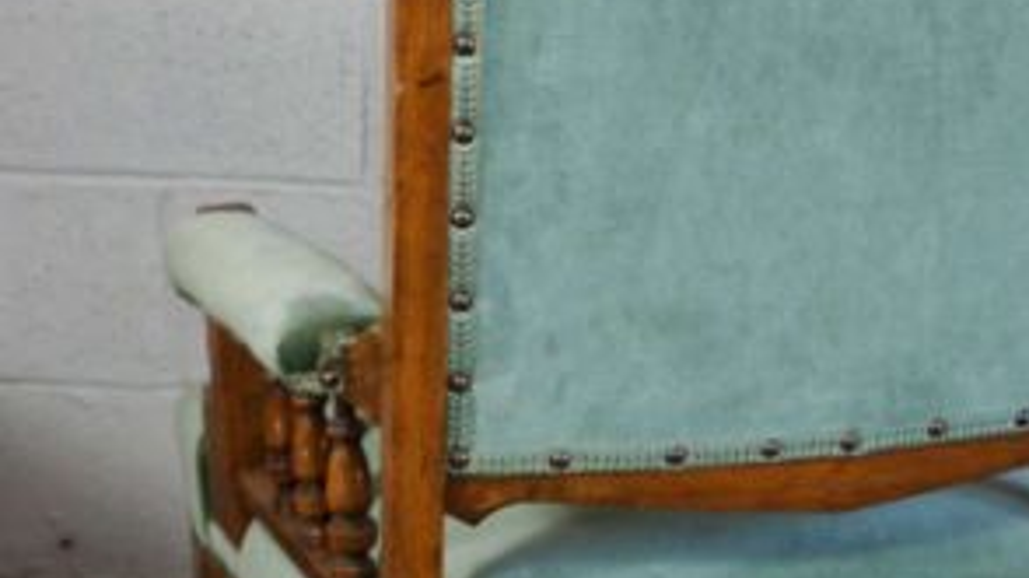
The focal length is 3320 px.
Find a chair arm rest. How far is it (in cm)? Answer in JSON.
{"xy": [271, 289], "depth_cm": 212.6}
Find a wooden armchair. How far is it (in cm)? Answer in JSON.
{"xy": [789, 103], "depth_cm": 196.9}
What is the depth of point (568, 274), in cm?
196.4
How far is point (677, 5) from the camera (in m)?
1.922
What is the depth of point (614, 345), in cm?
198.9
